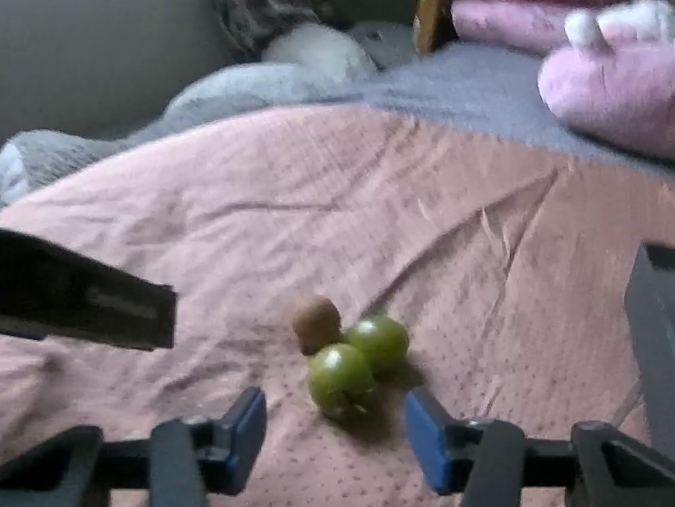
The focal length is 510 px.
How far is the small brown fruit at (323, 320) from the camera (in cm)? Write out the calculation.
Actual size ~ 2.4 cm
Edges: (296, 336), (339, 312)
Size in the image = sqrt((339 - 296)**2 + (336 - 312)**2) = 49 px
Distance = focal length * actual size / size in the image = 510 * 2.4 / 49 = 25.0 cm
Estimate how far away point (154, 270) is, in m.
0.30
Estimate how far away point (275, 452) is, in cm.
19.9
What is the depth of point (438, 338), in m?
0.26
